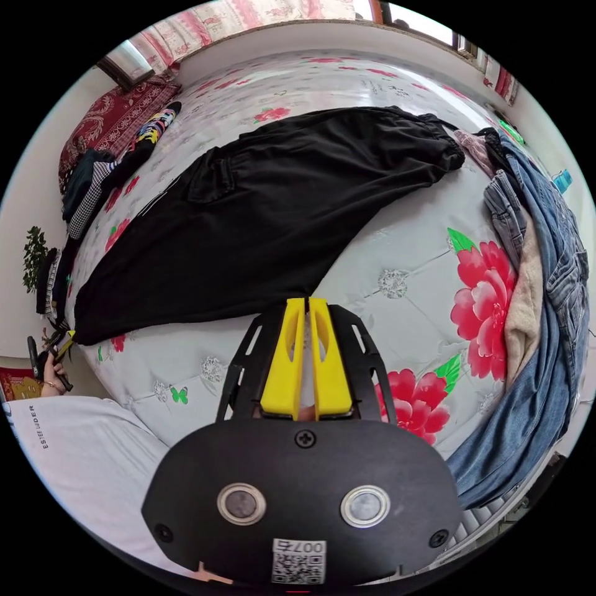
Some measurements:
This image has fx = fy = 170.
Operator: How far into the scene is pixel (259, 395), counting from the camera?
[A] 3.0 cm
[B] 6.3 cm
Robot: [B] 6.3 cm
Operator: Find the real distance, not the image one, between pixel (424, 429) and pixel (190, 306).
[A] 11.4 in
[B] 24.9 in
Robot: [A] 11.4 in
